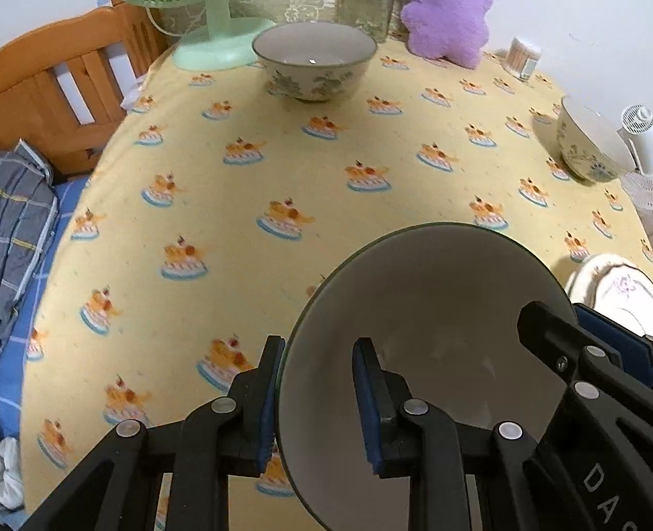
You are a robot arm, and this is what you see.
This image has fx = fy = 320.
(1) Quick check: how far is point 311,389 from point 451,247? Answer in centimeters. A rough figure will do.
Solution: Around 7 cm.
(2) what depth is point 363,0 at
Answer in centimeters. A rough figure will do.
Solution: Depth: 33 cm.
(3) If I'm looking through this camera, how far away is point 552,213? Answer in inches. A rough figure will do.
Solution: About 11 in from the camera.
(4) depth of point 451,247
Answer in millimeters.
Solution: About 115 mm from the camera.
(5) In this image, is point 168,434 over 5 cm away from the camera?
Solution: yes
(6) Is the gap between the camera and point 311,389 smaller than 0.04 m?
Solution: no
